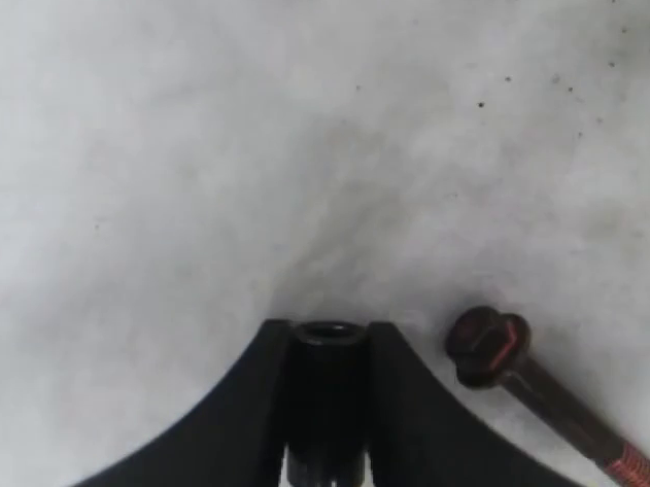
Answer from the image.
Straight-line distance, the black sleeve @ (329, 392) to the reddish bolt @ (488, 348): 4.1 centimetres.
Straight-line distance, the white bench @ (201, 151) to the spot at (277, 66): 2.7 centimetres.
Straight-line distance, the spot at (613, 476) to the spot at (457, 343): 5.3 centimetres.
Straight-line distance, the spot at (399, 268) to the spot at (29, 438): 10.3 centimetres.
